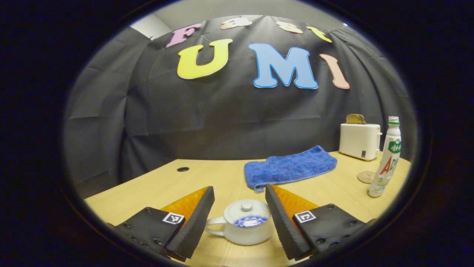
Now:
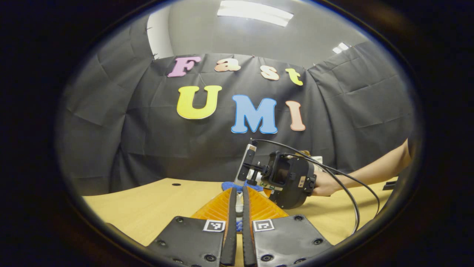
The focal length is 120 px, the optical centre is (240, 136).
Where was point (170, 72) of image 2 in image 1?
[169, 43]
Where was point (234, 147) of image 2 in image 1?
[260, 107]
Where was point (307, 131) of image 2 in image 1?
[353, 92]
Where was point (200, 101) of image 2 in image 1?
[205, 57]
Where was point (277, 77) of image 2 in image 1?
[300, 31]
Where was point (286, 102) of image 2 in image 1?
[321, 55]
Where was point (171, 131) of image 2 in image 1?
[174, 99]
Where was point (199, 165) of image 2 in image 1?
[213, 138]
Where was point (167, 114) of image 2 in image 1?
[167, 80]
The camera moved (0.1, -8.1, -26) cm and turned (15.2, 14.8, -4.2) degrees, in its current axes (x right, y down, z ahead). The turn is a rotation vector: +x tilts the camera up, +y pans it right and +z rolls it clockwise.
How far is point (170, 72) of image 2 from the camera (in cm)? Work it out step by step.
Match in image 1: (169, 43)
Lens distortion: too large to triangulate
Depth by eye ≈ 83.0 cm
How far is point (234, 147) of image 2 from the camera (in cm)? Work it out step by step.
Match in image 1: (260, 107)
Lens distortion: too large to triangulate
Depth by eye ≈ 82.3 cm
